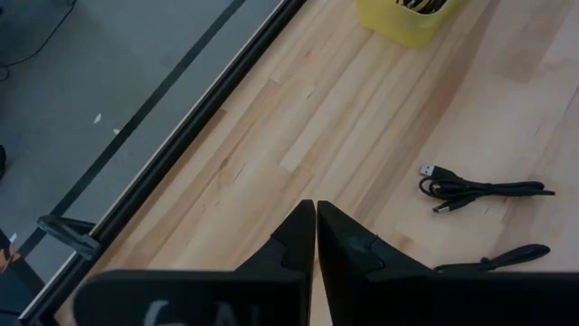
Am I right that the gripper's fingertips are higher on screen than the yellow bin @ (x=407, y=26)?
No.
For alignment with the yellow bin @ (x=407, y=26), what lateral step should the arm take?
Right: 14.5 cm.
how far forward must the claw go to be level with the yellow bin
33.8 cm.
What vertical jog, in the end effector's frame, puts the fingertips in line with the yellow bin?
Up: 9.8 cm.
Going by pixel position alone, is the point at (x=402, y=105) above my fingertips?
Yes.
